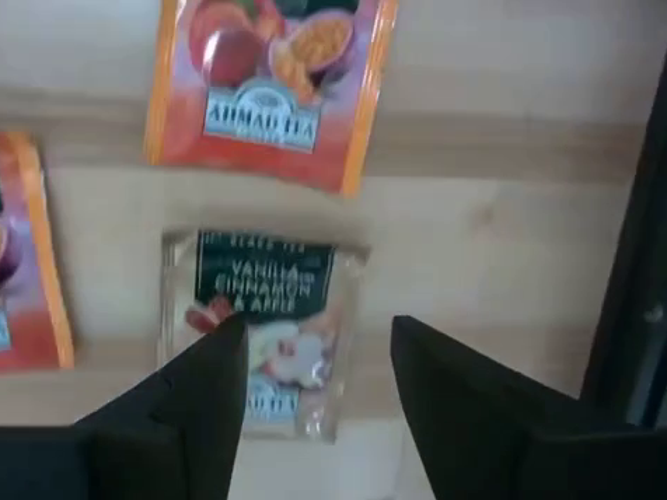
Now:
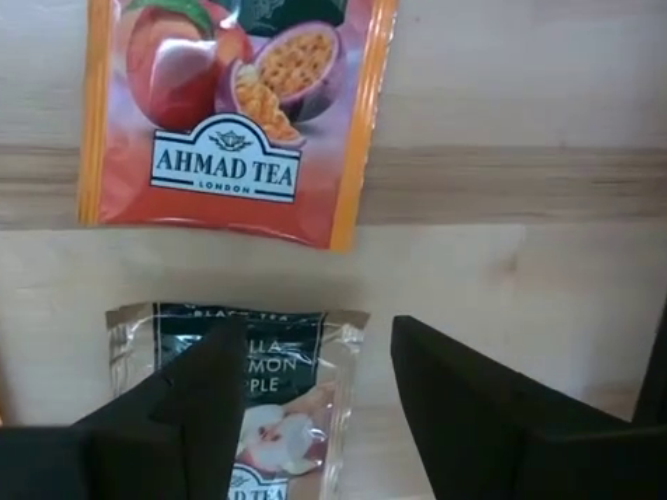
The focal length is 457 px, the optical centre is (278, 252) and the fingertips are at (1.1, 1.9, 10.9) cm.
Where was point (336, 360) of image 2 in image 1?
[343, 290]
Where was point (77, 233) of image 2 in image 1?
[143, 171]
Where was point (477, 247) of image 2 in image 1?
[458, 198]
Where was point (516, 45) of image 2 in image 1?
[493, 34]
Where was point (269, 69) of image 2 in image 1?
[299, 45]
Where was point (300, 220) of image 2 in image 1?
[318, 167]
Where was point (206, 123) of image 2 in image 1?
[248, 87]
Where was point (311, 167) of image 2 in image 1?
[328, 124]
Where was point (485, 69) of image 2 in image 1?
[468, 52]
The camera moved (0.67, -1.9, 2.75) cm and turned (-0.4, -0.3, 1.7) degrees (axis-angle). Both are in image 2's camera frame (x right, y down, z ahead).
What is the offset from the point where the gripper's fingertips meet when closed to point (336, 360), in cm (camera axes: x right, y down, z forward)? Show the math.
Same point in image 1: (343, 290)
Lens distortion: small
With the camera's turn undone = (343, 290) rotated by (0.4, 0.3, -1.7) degrees = (346, 285)
Disparity in y = 285 - 360 = -75 px
Pixels from centre = 285 - 252 = 33 px
Depth = (focal length * move down - pixels from centre * move ahead) / disparity = (457 * (-1.9) - 33 * 2.75) / (-75) = (-868.3 - 90.75) / (-75) = -959.05 / (-75) = 12.8 cm
Right of the camera = (x - centre x) * depth / focal length = (336 - 278) * 12.8 / 457 = 1.6 cm
Down from the camera = (y - centre y) * depth / focal length = (360 - 252) * 12.8 / 457 = 3.0 cm
Offset = (right, down, depth) - fingertips = (1.6, 3.0, 12.8) - (1.1, 1.9, 10.9) = (0.5, 1.1, 1.9) cm
Is that point where the fingertips would close? maybe
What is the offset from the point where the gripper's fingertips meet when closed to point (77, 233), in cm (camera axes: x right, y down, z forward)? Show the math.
Same point in image 1: (143, 171)
Lens distortion: small
With the camera's turn undone = (143, 171) rotated by (0.4, 0.3, -1.7) degrees = (143, 172)
Disparity in x = 143 - 77 = 66 px
Pixels from centre = 143 - 278 = -135 px
Depth = (focal length * move right - pixels from centre * move ahead) / disparity = (457 * 0.67 - (-135) * 2.75) / 66 = (306.19 - (-371.25)) / 66 = 677.44 / 66 = 10.3 cm
Right of the camera = (x - centre x) * depth / focal length = (77 - 278) * 10.3 / 457 = -4.5 cm
Down from the camera = (y - centre y) * depth / focal length = (233 - 252) * 10.3 / 457 = -0.4 cm
Offset = (right, down, depth) - fingertips = (-4.5, -0.4, 10.3) - (1.1, 1.9, 10.9) = (-5.6, -2.3, -0.6) cm
Is that point where the fingertips would close? no
